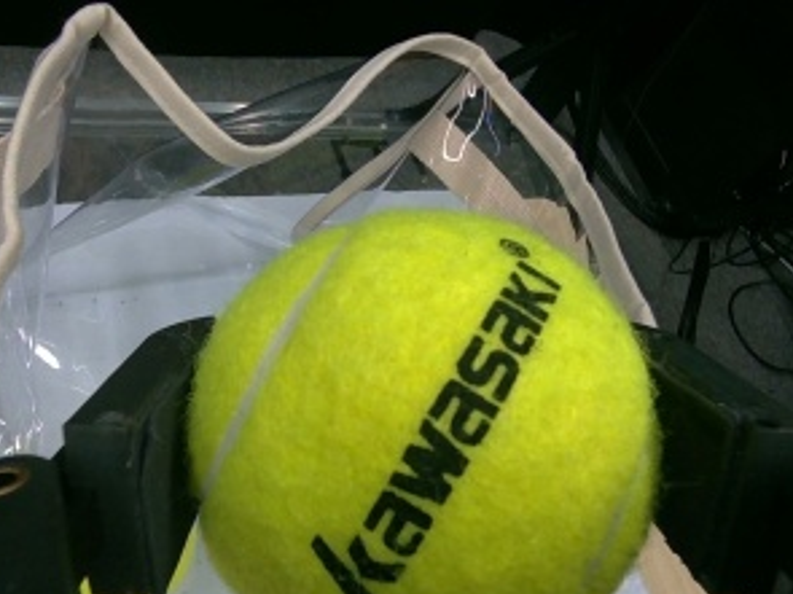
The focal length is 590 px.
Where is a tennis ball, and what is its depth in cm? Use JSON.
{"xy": [426, 450], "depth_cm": 6.3}
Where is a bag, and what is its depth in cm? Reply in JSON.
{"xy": [44, 283], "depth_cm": 33.7}
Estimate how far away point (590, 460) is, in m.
0.065
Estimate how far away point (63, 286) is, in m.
0.341
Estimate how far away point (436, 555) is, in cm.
6.4
